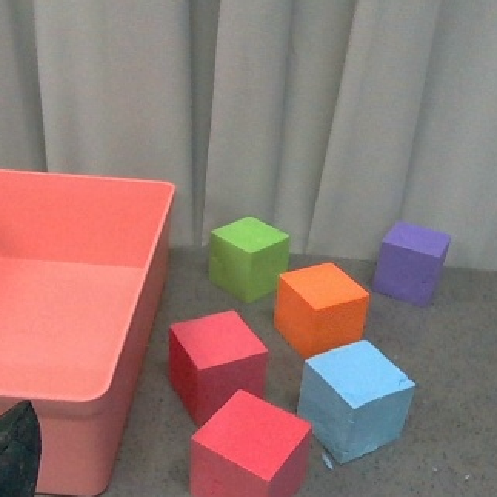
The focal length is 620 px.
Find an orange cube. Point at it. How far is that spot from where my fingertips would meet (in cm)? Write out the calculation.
Where the fingertips would meet: at (296, 425), depth ≈ 10.2 cm
Orange cube: at (322, 305), depth ≈ 53.4 cm
Forward = object depth − fingertip depth = 53.4 − 10.2 = 43.2 cm
Right of the fingertips ≈ 6.6 cm
Down from the fingertips ≈ -2.6 cm
Total distance = √(forward² + right² + down²) = √(43.2² + 6.6² + (-2.6)²) = 43.8 cm
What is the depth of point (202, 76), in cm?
64.4
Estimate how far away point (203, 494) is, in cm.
41.8
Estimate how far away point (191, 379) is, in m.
0.469
